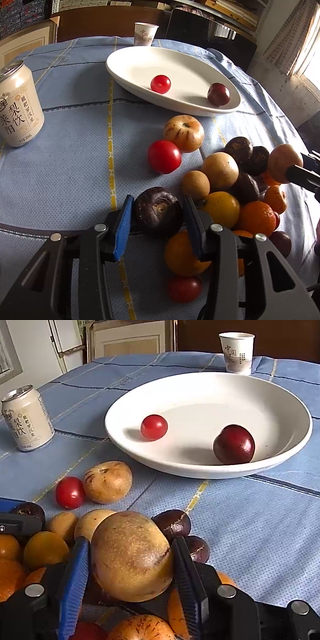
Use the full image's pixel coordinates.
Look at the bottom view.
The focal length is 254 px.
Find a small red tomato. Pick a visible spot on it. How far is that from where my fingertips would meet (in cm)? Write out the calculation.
Where the fingertips would meet: at (134, 548), depth ≈ 12.9 cm
Small red tomato: at (154, 427), depth ≈ 28.6 cm
Forward = object depth - fingertip depth = 28.6 - 12.9 = 15.7 cm
Right of the fingertips ≈ 2.4 cm
Down from the fingertips ≈ -9.5 cm
Total distance = sqrt(forward^2 + right^2 + down^2) = sqrt(15.7^2 + 2.4^2 + (-9.5)^2) = 18.5 cm
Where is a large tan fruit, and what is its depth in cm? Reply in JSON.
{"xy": [133, 555], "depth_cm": 10.4}
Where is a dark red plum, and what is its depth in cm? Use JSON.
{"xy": [234, 445], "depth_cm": 21.5}
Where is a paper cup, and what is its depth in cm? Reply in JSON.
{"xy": [236, 352], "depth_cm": 41.5}
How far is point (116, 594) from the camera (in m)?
0.108
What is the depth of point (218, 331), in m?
1.095
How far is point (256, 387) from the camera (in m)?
0.332
